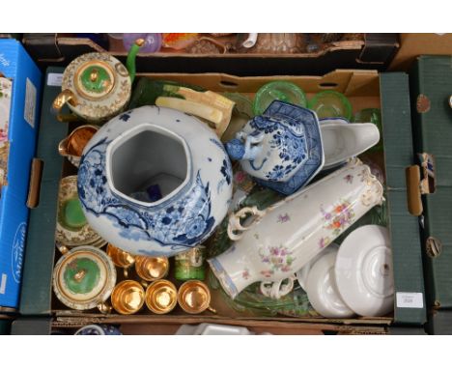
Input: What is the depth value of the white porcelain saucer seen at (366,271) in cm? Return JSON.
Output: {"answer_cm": 115.0}
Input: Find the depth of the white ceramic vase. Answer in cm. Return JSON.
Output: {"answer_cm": 111.7}
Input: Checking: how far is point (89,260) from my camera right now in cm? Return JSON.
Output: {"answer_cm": 115.8}
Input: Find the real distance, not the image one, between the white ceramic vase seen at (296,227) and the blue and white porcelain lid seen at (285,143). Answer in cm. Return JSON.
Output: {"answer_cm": 12.7}
